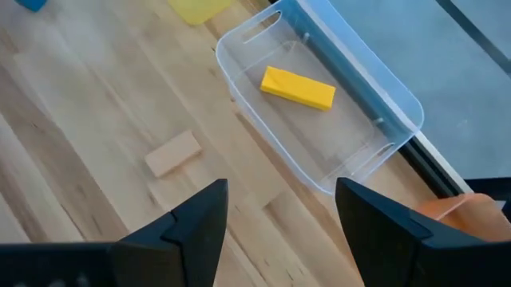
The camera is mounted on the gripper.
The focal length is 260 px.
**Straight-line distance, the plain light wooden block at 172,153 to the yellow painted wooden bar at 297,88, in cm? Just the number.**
17.0

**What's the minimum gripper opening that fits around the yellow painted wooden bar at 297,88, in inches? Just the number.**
1.3

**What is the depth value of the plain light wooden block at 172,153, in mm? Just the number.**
301

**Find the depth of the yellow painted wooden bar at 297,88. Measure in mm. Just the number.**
321

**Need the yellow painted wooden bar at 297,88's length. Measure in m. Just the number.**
0.092

